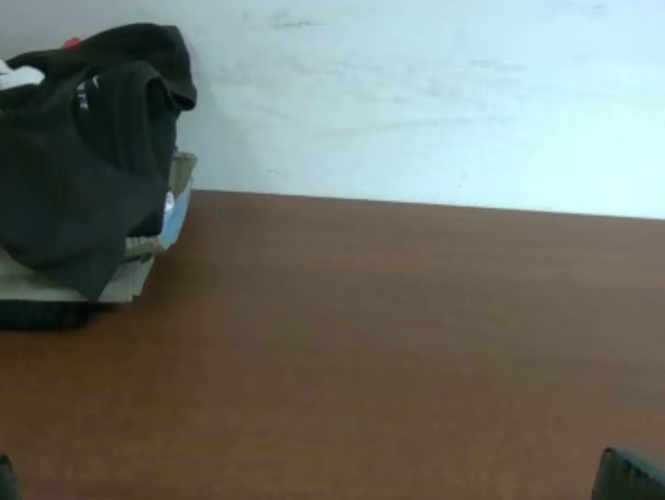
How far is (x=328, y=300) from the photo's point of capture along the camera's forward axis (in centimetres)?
45.7

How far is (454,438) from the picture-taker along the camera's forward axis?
33.6cm

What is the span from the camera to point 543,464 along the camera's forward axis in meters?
0.32

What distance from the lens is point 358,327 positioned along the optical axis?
42.7cm

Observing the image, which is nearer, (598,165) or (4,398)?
(4,398)

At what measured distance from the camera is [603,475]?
0.306ft

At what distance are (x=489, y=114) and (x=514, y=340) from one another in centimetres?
26.3

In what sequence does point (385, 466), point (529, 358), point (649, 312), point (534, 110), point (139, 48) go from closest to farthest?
point (385, 466)
point (529, 358)
point (649, 312)
point (139, 48)
point (534, 110)

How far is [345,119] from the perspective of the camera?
23.73 inches

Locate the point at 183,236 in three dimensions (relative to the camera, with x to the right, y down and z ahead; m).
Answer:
(-0.136, -0.012, 0.536)

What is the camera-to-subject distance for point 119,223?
0.38 m

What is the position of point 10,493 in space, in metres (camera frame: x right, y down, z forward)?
(-0.051, 0.038, 0.089)

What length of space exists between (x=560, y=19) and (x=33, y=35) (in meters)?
0.50

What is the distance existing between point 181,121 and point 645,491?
587mm

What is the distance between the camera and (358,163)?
0.62 metres

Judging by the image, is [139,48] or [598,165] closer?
[139,48]

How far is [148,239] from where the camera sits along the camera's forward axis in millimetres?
413

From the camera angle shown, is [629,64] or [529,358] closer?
[529,358]

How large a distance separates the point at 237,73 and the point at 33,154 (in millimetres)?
252

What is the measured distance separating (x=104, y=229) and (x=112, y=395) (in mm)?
104

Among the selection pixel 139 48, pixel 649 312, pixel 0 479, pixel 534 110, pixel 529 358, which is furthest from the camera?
pixel 534 110

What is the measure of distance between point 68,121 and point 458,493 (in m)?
0.34

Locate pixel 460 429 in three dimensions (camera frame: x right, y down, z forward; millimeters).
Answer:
(74, 104, 342)
